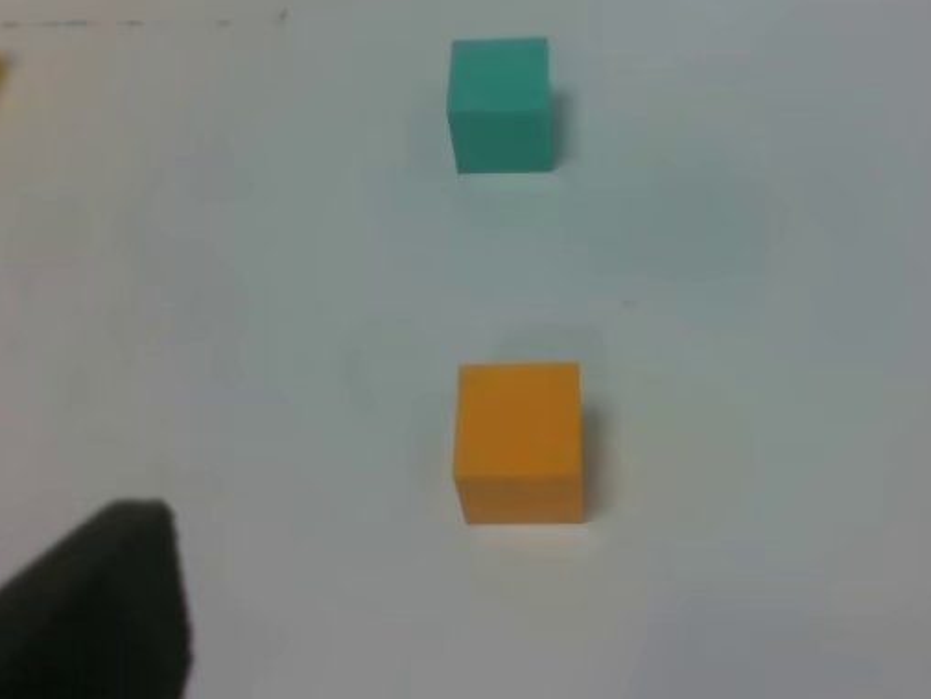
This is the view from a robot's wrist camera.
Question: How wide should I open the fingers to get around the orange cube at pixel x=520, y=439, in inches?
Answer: approximately 1.6 in

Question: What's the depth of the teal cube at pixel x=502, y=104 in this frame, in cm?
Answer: approximately 44.1 cm

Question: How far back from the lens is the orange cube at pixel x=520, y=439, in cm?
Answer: approximately 34.9 cm

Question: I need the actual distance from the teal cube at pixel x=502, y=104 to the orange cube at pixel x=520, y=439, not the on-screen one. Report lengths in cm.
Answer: approximately 15.1 cm

